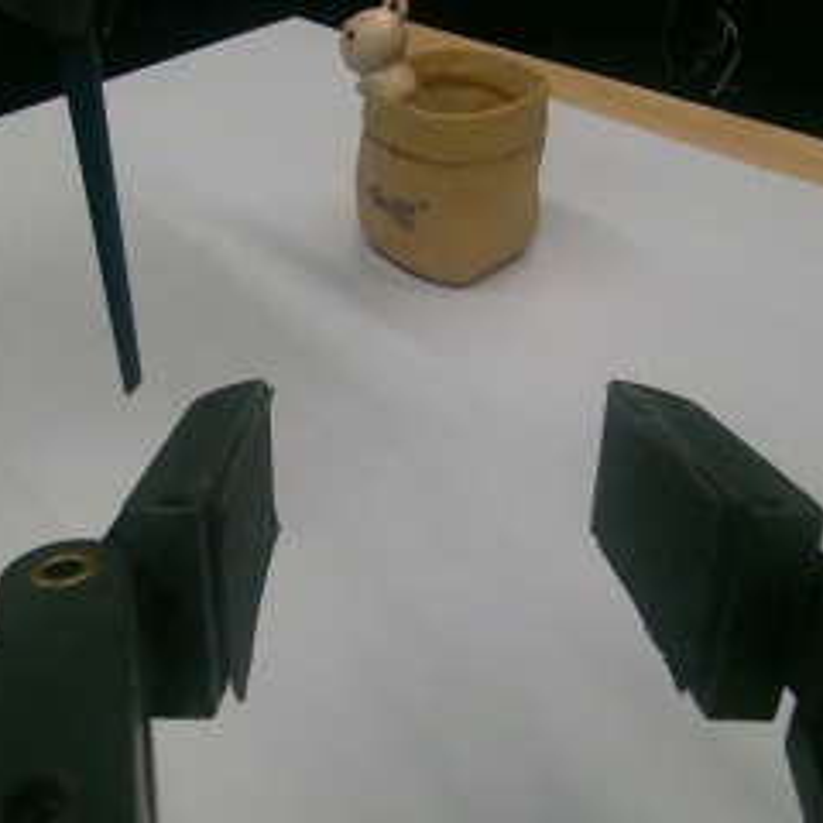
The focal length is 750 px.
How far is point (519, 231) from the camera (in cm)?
32.1
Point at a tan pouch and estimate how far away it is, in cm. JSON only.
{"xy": [450, 145], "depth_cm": 28.2}
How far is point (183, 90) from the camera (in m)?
0.50
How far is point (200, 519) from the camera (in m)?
0.07
